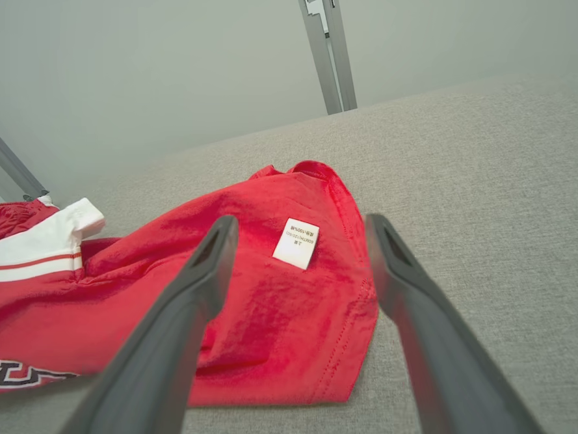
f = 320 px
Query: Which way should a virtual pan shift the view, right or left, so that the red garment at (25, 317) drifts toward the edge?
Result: right
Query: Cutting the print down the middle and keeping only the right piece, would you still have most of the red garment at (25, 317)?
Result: no
